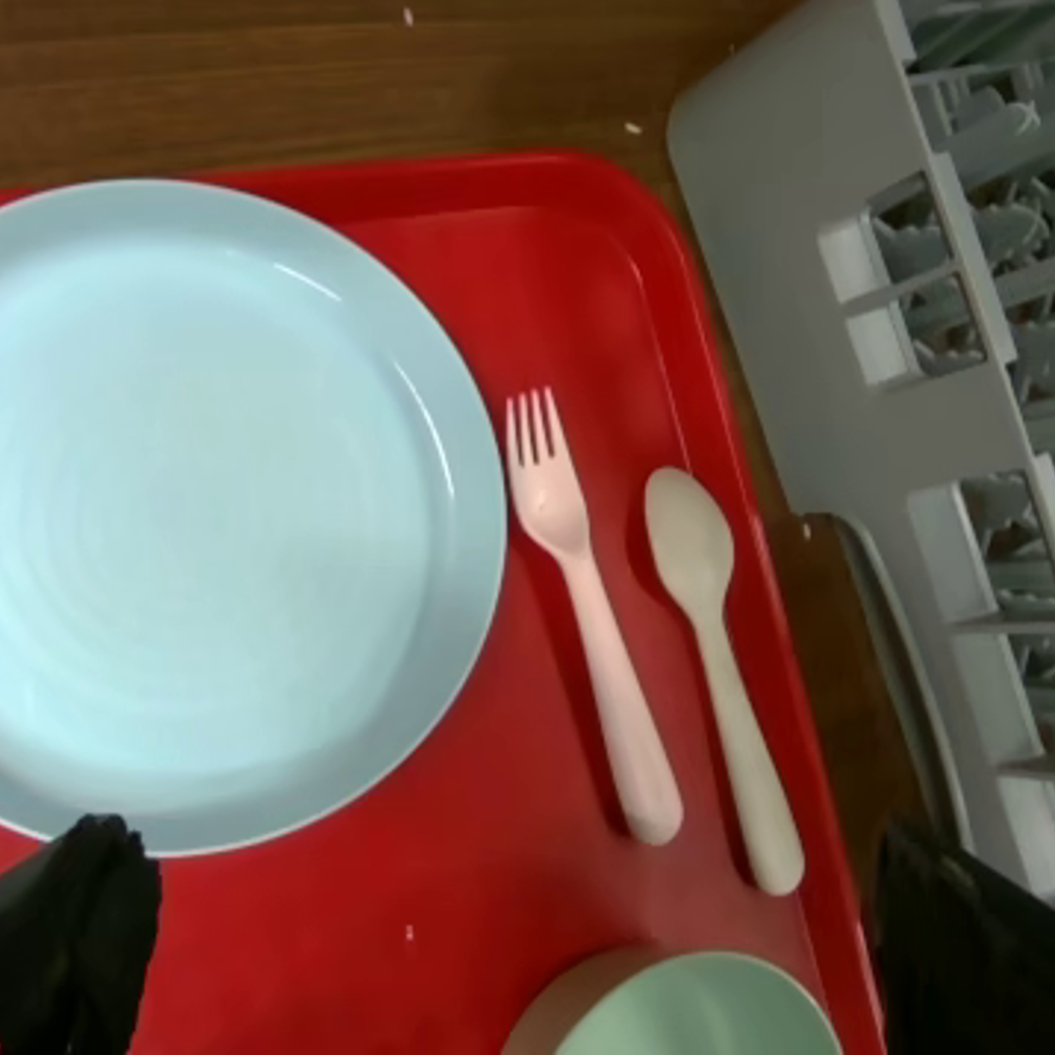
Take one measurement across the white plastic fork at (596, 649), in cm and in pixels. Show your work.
Actual span ≈ 15.6 cm
Endpoints: (517, 400), (658, 843)
Span in pixels = √((658 - 517)² + (843 - 400)²) = 465 px
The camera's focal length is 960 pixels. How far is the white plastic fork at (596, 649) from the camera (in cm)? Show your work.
Depth = focal length × actual span / span in pixels = 960 × 15.6 / 465 = 32.2 cm
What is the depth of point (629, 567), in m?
0.34
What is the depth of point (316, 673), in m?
0.29
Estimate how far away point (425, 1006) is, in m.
0.29
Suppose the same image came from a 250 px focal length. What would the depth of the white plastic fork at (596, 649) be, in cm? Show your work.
Depth = focal length × actual span / span in pixels = 250 × 15.6 / 465 = 8.4 cm
